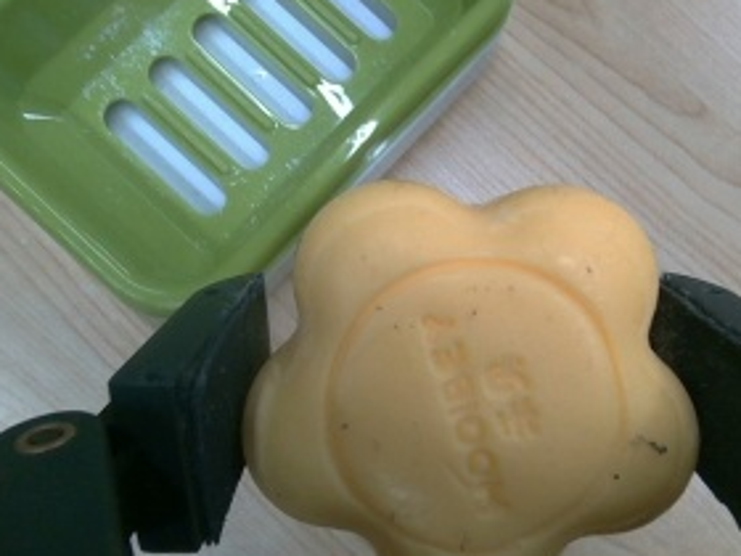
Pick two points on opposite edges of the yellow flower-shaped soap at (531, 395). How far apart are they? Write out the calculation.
Actual span: about 5.8 cm
Opposite edges: (252, 395), (686, 395)
Span in pixels = 686 - 252 = 434 px
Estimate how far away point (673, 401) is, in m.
0.074
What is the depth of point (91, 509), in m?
0.053
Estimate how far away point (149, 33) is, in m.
0.158
